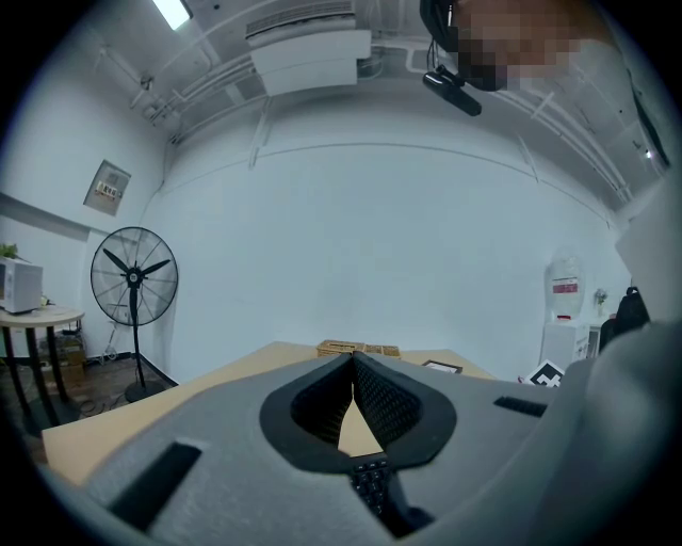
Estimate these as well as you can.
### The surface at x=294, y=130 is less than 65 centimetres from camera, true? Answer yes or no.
no

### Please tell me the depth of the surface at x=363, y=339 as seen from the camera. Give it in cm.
80.4 centimetres

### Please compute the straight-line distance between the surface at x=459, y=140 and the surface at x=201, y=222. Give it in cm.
224.7 centimetres

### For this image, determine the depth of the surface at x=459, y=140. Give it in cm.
94.0 centimetres

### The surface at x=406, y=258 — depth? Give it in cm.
84.7 centimetres

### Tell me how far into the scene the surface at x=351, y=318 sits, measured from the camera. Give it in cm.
82.7 centimetres

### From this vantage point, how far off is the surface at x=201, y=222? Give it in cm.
104.1 centimetres

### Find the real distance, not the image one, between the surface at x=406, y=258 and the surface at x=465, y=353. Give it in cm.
64.7 centimetres

